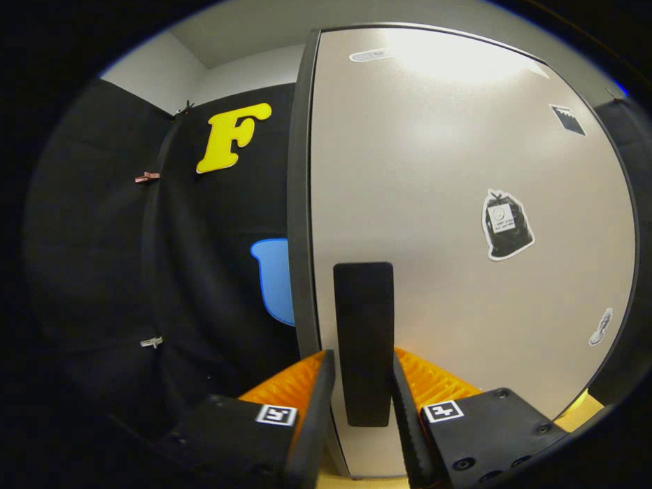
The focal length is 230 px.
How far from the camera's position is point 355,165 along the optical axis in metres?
0.15

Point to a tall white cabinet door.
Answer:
(463, 166)

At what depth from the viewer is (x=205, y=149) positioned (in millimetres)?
696

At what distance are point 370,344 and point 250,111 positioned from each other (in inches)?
37.98

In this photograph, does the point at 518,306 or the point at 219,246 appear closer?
the point at 518,306

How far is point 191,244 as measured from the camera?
2.118 ft

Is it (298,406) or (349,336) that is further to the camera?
(349,336)

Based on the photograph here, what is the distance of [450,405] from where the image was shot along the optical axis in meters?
0.06

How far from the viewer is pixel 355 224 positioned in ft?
0.50

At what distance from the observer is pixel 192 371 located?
0.62m

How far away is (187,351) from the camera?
0.62m

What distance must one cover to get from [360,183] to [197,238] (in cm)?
67.6

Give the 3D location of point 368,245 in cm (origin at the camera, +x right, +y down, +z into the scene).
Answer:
(2.9, 0.1, 15.1)

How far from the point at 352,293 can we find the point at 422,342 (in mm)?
82

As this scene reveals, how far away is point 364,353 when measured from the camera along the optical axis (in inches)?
4.53

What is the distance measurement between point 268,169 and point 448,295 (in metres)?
0.73

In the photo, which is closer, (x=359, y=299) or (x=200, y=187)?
(x=359, y=299)

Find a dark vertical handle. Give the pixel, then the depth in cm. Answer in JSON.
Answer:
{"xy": [364, 320], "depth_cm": 11.6}

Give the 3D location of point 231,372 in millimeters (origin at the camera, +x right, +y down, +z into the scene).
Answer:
(-367, 526, 651)
